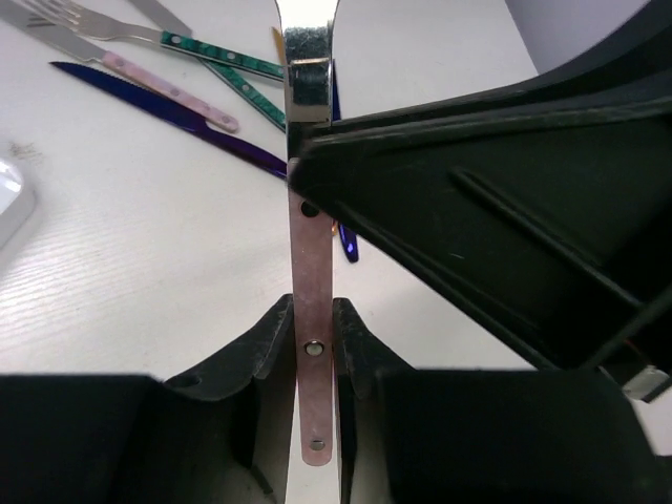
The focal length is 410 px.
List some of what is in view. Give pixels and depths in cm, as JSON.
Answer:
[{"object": "bench", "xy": [126, 242], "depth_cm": 30.8}, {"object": "pink utensil", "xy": [313, 263], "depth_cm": 11.7}]

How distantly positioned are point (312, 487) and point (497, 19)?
60.9 centimetres

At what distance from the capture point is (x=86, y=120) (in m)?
0.313

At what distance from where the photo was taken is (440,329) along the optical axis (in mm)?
411

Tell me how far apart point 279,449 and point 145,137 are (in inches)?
11.97

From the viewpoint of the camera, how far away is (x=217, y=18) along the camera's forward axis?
37.7 centimetres

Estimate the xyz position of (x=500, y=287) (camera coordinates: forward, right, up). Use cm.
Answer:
(9.5, 3.9, -0.7)

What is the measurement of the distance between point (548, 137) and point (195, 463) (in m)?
0.084

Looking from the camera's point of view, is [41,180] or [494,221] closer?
[494,221]

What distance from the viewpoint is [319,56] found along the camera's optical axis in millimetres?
94

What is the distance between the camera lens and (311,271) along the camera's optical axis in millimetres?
118

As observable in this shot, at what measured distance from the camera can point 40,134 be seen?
0.975 feet

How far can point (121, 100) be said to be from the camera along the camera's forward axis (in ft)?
1.070

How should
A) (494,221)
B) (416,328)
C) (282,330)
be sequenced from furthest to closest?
1. (416,328)
2. (282,330)
3. (494,221)

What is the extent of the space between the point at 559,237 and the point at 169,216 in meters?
0.297

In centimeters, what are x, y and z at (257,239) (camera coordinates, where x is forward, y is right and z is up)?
(35.1, -6.3, 1.6)

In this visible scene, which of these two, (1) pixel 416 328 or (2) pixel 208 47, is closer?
(2) pixel 208 47

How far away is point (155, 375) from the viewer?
11.71 inches
